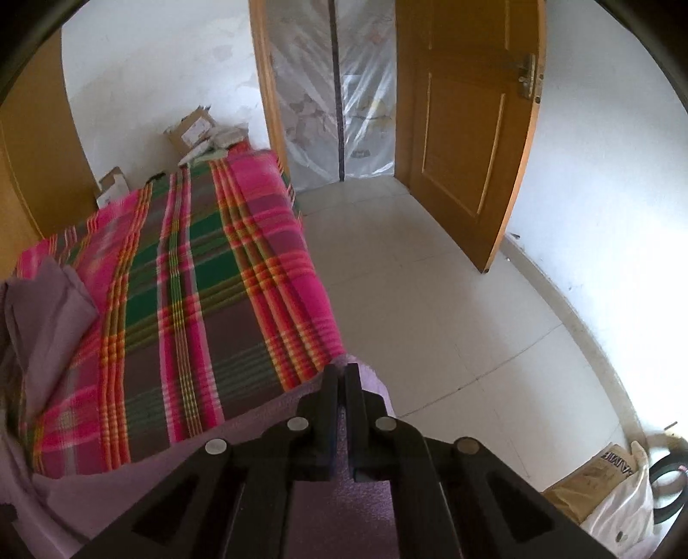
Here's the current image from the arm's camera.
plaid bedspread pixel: (x=206, y=275)
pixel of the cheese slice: not found
